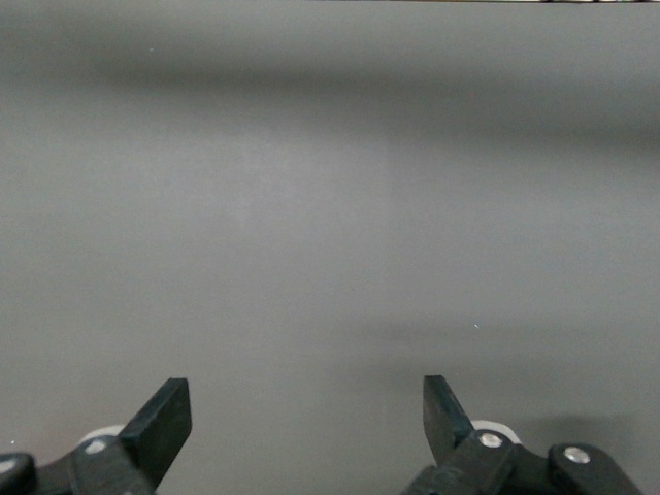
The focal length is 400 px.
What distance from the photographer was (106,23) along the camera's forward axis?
0.576 m

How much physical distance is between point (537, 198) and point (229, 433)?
0.582 m

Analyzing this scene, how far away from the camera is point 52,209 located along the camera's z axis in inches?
23.20

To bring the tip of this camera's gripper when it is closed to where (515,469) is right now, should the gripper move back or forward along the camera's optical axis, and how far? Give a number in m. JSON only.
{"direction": "back", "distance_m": 0.066}

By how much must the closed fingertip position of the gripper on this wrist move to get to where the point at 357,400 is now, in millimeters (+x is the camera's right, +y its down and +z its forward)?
(47, 163, 439)

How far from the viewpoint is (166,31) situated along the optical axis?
1.891 feet

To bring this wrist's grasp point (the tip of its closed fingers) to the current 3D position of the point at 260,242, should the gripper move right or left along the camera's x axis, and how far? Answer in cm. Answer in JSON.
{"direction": "left", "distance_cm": 9.7}

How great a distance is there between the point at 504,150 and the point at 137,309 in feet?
1.951

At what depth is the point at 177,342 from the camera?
0.599 meters

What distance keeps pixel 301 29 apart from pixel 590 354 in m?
0.646

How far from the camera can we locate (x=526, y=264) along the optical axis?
0.593 m

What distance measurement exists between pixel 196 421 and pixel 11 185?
1.466 feet

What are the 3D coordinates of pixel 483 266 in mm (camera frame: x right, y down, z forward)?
(223, 22, 593)

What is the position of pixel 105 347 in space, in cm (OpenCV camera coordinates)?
(-34.4, 14.4, 59.9)

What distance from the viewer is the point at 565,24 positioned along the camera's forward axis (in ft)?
1.883

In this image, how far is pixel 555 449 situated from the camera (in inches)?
4.04

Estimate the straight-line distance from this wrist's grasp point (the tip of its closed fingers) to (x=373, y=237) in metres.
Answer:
0.441

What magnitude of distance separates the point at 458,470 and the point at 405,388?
54.0 cm

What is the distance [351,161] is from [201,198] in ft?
0.744

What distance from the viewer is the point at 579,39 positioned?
575 mm

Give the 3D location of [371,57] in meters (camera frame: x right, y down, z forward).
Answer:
(0.056, -0.283, 0.578)

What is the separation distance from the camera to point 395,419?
0.604m
